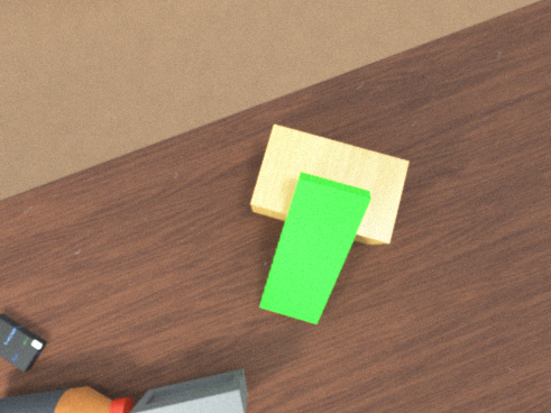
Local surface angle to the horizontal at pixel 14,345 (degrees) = 0
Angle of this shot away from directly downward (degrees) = 7
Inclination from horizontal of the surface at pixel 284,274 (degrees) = 38
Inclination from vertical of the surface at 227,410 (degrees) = 90
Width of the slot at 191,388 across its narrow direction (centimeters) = 2.9
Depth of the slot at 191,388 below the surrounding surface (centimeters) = 0.5
